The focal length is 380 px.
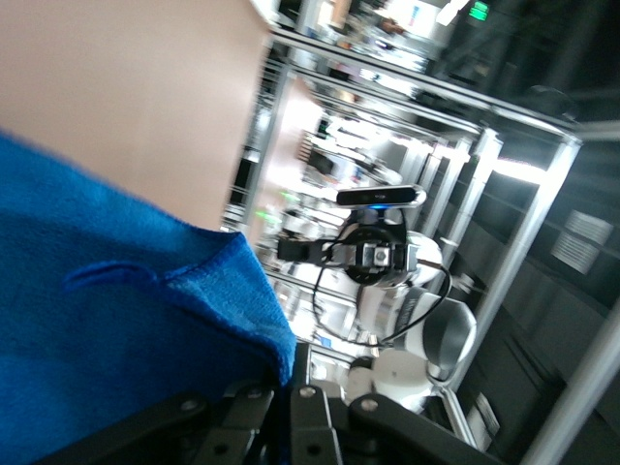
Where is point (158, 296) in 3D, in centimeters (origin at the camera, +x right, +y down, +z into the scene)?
(-8.1, 3.1, 19.5)

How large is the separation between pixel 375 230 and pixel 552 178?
128.3 centimetres

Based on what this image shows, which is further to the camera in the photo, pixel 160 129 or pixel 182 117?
pixel 182 117

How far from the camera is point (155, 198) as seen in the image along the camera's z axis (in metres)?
0.870

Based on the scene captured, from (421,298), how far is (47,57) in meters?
0.577

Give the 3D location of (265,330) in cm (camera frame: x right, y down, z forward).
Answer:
(-2.5, 5.0, 20.0)

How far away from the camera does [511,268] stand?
155.6 cm

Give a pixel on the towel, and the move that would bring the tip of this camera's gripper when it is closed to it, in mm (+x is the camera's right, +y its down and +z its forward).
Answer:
(107, 339), offset (-105, -5, 44)

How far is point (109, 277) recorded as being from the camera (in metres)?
0.203

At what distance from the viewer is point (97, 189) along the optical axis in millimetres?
246

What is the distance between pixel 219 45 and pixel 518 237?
4.300 ft

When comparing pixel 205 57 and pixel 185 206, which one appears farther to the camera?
pixel 185 206

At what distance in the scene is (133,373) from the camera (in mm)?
204

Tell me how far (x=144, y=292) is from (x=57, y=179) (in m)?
0.108

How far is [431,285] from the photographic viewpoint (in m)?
0.596

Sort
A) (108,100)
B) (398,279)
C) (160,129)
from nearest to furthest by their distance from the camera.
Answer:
(398,279) < (108,100) < (160,129)

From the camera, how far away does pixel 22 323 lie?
206 mm

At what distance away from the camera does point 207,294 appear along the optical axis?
0.202 m
